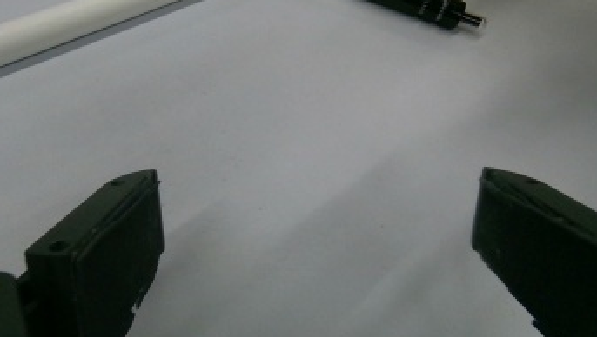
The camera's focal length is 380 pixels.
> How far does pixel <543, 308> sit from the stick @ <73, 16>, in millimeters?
169 millimeters.
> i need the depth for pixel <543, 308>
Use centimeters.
7.5 centimeters.
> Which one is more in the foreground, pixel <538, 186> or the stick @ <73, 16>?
Pixel <538, 186>.
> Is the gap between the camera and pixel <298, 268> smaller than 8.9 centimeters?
No.
